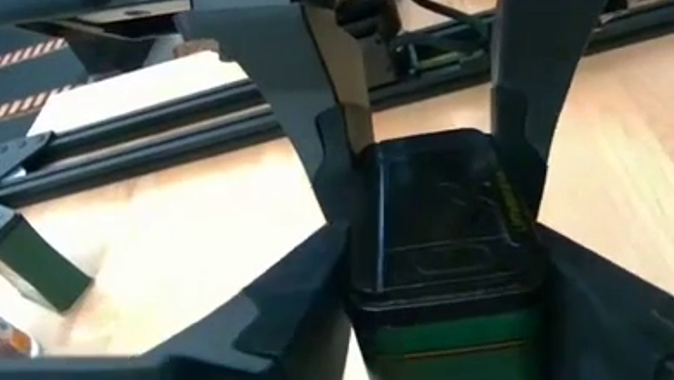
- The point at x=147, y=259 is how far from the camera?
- That's 42.2 centimeters.
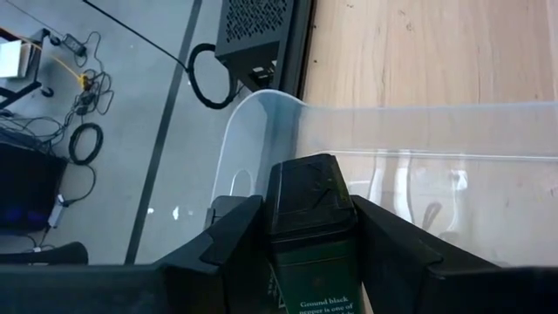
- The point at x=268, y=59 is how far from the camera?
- That's 69.3 centimeters.
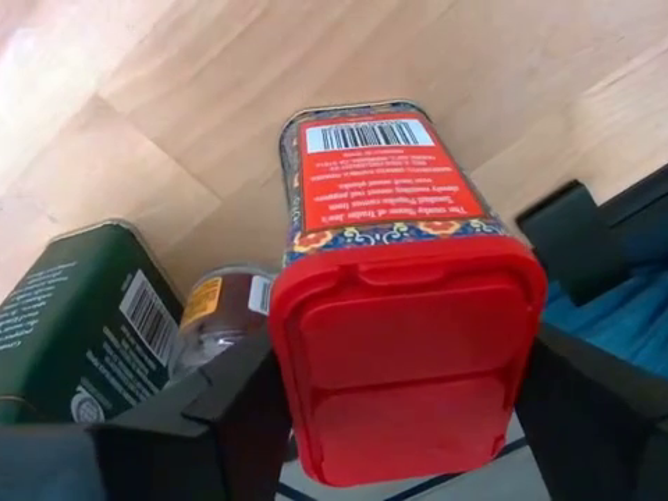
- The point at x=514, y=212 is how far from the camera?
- That's 15.9 centimeters.
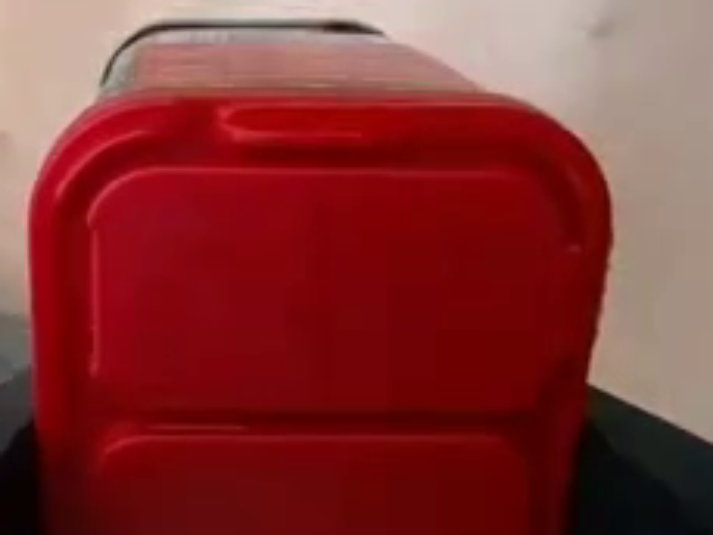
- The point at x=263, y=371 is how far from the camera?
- That's 8.0 centimeters.
